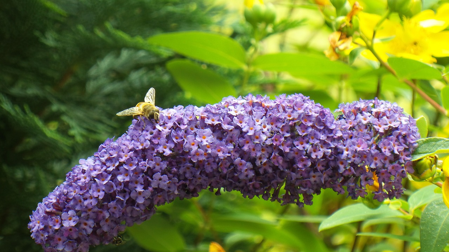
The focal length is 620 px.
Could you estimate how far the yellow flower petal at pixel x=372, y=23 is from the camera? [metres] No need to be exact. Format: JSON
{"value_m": 0.32}
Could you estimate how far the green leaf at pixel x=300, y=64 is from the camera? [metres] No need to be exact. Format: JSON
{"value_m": 0.34}
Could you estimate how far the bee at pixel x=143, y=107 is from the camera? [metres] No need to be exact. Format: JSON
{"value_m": 0.27}
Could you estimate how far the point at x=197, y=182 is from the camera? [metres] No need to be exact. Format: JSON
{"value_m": 0.27}
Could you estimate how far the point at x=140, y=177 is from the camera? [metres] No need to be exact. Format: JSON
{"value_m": 0.26}
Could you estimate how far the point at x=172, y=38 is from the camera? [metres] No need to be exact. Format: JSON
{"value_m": 0.33}
